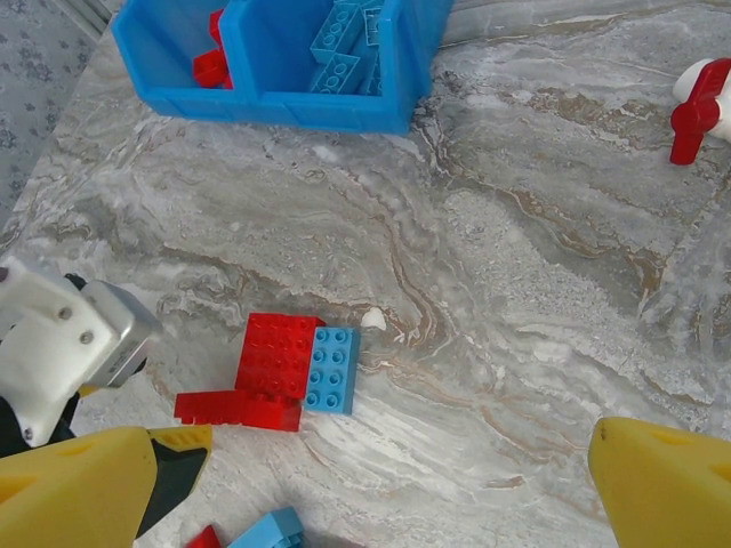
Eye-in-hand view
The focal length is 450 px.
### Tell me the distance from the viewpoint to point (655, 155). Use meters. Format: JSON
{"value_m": 0.333}

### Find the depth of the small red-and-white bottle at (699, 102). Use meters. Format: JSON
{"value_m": 0.288}

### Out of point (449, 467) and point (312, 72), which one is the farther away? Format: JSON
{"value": "point (312, 72)"}

